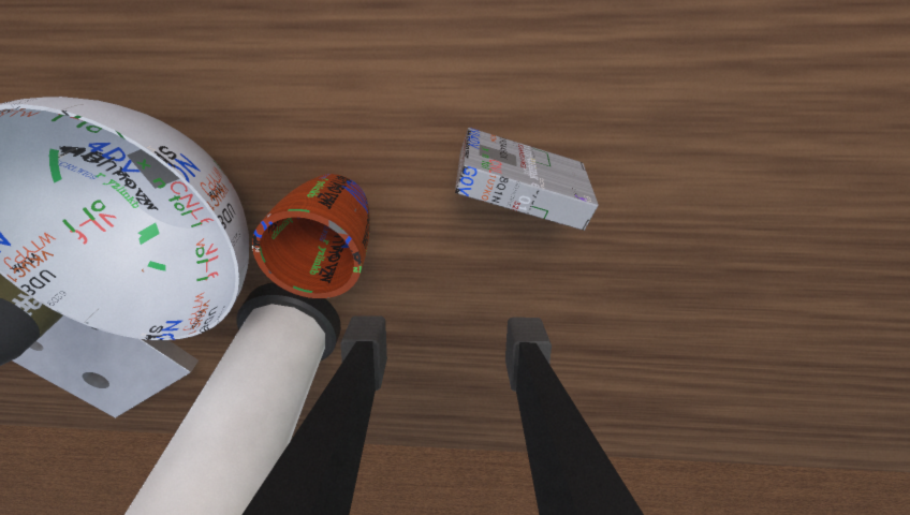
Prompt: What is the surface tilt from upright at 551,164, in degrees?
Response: 0 deg

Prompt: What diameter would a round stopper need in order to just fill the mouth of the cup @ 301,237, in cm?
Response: 6.0 cm

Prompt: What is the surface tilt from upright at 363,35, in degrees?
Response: 90 deg

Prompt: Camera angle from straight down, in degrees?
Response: 37 deg

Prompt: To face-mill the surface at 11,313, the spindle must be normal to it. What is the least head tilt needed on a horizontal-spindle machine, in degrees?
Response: 0 deg

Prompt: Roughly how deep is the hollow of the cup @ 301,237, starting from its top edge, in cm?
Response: 6.7 cm

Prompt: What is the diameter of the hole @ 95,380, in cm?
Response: 2.7 cm

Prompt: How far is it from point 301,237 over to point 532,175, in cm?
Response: 17.6 cm

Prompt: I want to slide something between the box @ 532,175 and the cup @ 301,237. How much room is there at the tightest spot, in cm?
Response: 6.9 cm

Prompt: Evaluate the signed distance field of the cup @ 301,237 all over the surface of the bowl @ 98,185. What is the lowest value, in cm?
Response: 0.5 cm

